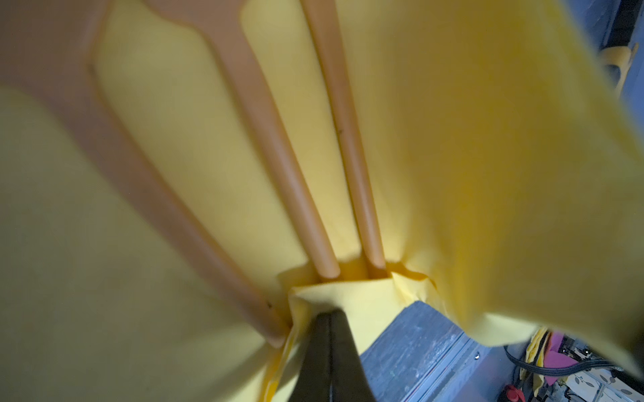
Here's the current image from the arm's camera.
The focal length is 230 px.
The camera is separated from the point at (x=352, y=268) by 9.4 cm.
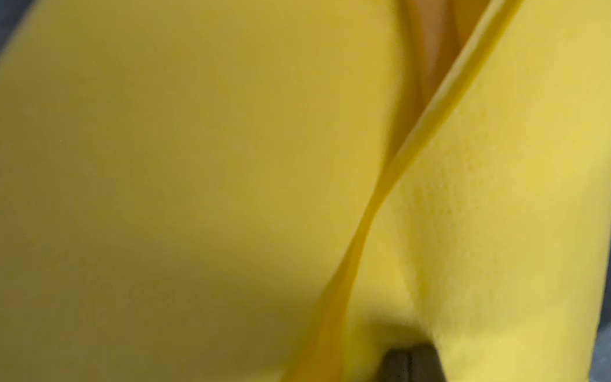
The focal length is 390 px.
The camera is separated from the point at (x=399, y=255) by 8.0 cm.
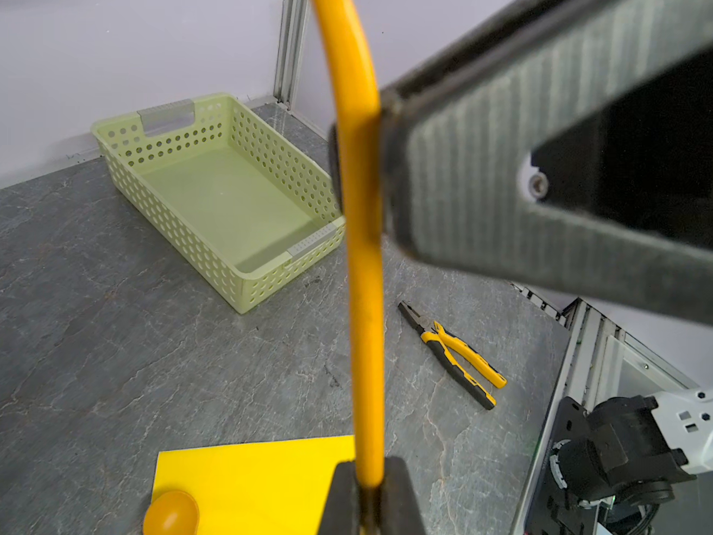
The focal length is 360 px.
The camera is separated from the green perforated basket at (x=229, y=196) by 56.3 cm.
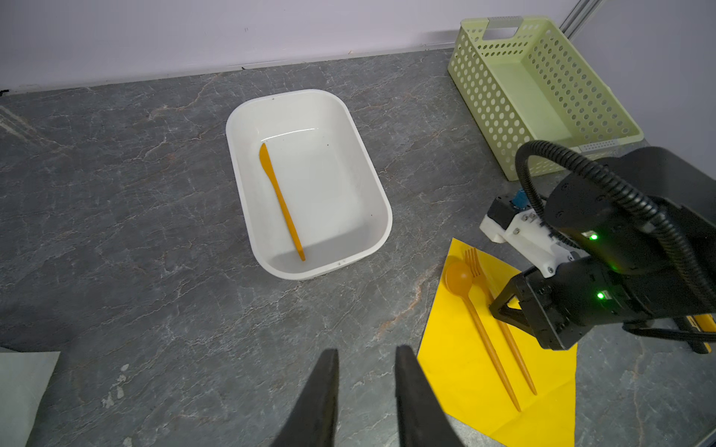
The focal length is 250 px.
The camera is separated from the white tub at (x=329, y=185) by 38.1 cm.
